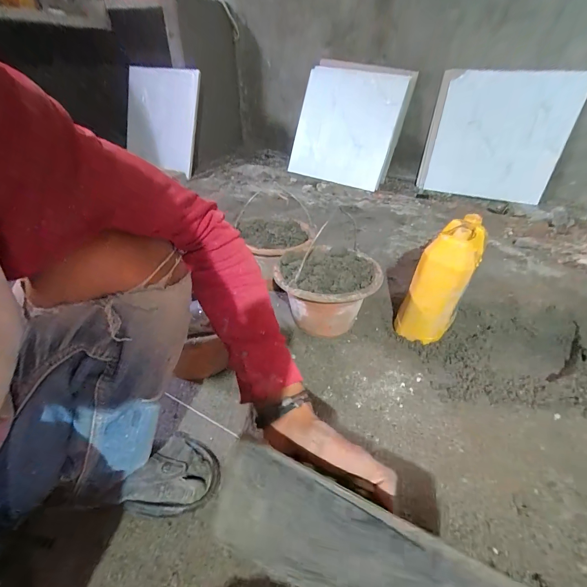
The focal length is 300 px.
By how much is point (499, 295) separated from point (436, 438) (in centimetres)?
59.0

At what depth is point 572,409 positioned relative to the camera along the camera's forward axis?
609mm

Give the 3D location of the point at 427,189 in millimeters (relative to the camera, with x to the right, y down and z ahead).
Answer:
(810, -629, 1848)

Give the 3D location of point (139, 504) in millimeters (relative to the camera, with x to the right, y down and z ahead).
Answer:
(-229, 314, 453)

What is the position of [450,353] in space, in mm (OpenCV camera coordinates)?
(374, 142, 725)

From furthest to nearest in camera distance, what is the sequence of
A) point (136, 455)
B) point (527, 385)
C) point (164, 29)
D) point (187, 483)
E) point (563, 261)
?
point (164, 29)
point (563, 261)
point (527, 385)
point (187, 483)
point (136, 455)

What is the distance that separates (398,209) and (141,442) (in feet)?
4.816

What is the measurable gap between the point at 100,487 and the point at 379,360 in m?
0.570

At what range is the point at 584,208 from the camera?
1.547m

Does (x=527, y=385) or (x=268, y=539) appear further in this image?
(x=527, y=385)

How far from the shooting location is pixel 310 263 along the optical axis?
72.3cm

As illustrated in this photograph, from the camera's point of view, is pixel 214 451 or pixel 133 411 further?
pixel 214 451

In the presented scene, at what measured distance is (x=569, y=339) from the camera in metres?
0.790

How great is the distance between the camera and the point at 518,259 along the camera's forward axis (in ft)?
3.742

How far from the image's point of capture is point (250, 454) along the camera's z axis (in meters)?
0.240

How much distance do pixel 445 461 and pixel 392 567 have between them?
380 millimetres

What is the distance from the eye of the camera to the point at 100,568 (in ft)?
1.352

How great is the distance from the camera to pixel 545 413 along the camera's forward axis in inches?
23.68

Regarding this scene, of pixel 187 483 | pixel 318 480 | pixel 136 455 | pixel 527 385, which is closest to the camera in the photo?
pixel 318 480

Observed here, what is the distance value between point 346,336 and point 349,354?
0.176 ft

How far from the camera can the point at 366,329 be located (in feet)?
2.618

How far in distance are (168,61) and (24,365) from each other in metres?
2.540

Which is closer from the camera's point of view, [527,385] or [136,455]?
[136,455]
